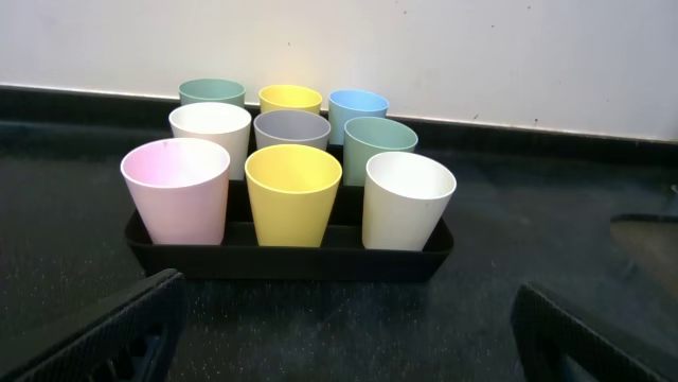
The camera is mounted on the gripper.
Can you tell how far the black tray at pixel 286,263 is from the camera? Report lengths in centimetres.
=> 27.7
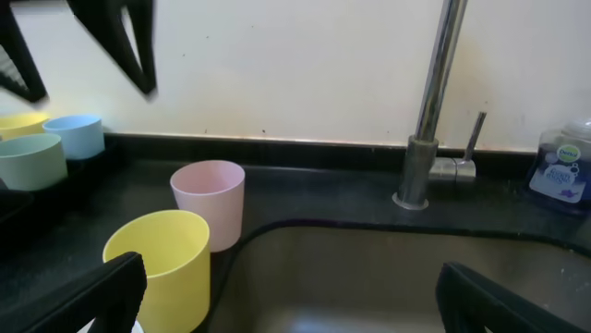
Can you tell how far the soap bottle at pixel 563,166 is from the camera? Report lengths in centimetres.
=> 38.5
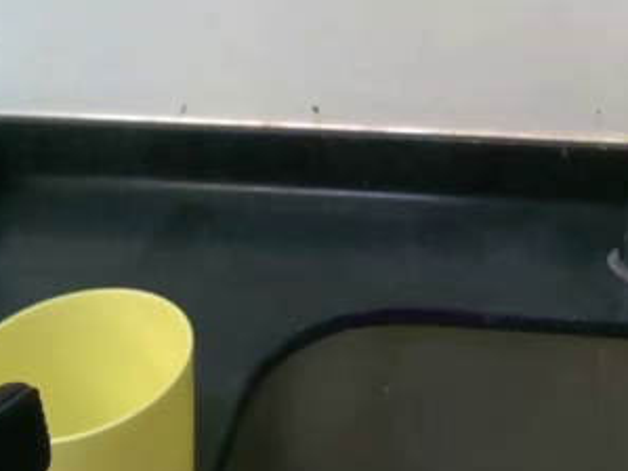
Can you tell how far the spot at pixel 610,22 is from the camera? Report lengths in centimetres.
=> 42.9
